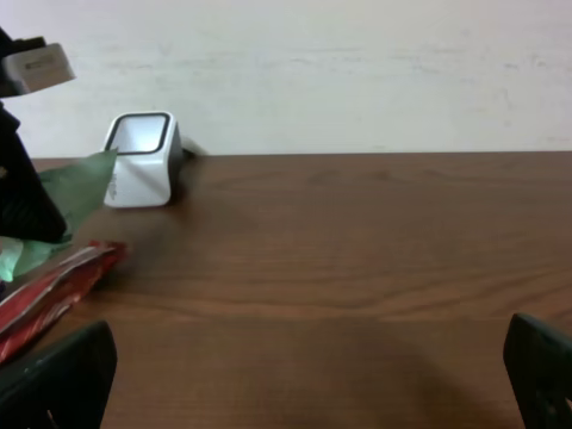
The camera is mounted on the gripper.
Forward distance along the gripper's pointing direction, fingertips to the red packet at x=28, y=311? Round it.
6 in
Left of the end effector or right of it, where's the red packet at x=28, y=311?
left
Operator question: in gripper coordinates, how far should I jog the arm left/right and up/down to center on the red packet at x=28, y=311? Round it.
left: 8 in, down: 5 in
